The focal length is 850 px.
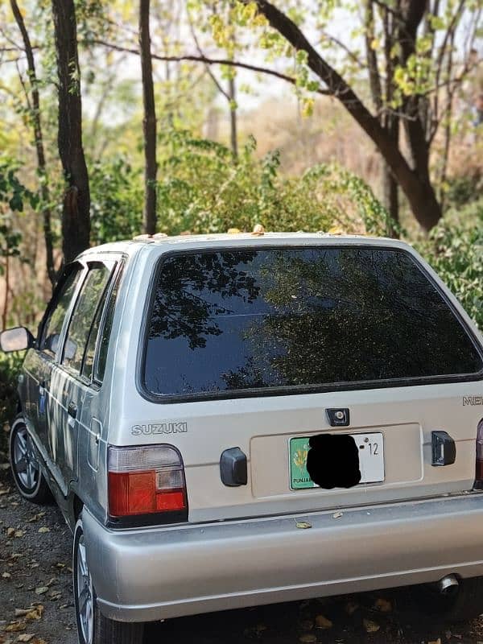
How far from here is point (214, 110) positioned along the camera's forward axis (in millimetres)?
32219

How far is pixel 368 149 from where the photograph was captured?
1007 inches

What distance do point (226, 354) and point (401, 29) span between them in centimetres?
1185

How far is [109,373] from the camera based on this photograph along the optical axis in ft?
10.8

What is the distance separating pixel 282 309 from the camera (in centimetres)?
347

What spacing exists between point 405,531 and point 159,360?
1138mm

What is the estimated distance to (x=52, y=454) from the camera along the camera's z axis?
4.46m

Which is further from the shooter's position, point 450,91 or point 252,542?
point 450,91

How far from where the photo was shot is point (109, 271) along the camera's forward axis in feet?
12.7

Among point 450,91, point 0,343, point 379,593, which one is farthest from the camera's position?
point 450,91

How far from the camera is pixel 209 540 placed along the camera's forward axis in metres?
3.01

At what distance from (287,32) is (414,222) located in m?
9.28

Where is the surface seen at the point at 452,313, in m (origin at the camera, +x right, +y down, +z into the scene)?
(0.92, -0.04, 3.71)

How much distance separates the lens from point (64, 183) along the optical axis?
25.3 feet

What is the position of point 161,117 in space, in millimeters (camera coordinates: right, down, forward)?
(-1149, -2927, 12133)

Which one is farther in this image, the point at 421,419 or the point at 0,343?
the point at 0,343

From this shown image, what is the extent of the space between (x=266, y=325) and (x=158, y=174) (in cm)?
968

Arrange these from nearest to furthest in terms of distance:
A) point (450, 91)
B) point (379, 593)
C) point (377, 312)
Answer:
point (377, 312) → point (379, 593) → point (450, 91)

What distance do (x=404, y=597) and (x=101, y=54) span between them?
33.6 ft

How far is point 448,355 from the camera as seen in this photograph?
3592mm

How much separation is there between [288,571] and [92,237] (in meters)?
7.99

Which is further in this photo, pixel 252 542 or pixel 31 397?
pixel 31 397

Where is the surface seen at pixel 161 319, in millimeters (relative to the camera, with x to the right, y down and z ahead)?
(-313, -11, 3307)
